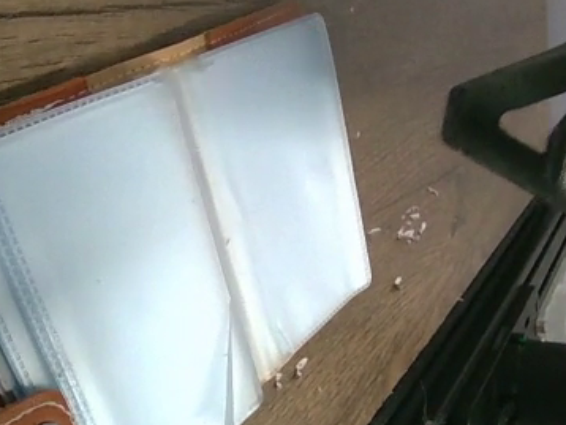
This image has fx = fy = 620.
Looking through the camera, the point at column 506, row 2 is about 46.9 cm away.
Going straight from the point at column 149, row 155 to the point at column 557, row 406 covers 35.8 cm.
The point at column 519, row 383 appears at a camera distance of 41.6 cm.
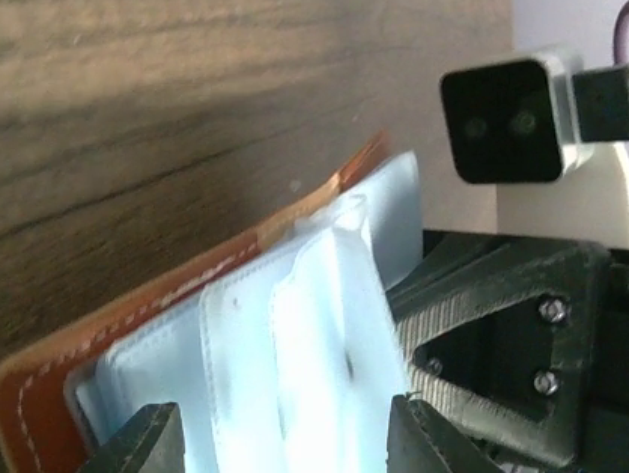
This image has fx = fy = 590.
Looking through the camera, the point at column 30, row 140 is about 11.7 cm away.
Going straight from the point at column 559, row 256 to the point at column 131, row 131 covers 12.2 cm.
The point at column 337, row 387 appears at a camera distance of 13.6 cm.
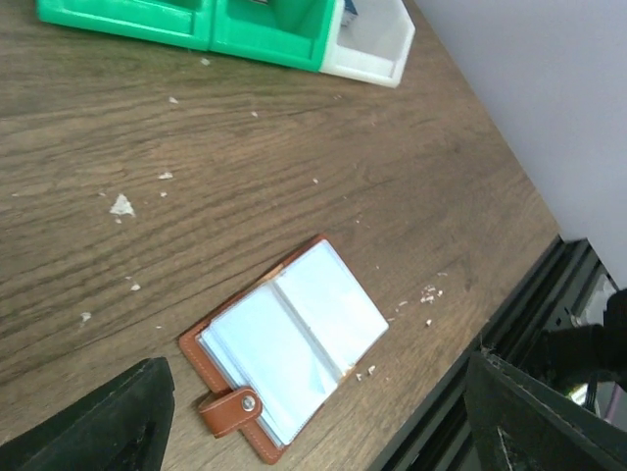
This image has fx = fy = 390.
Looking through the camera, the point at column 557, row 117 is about 62.9 cm away.
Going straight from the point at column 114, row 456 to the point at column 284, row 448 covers 20.9 cm.
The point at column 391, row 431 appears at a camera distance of 31.4 cm.
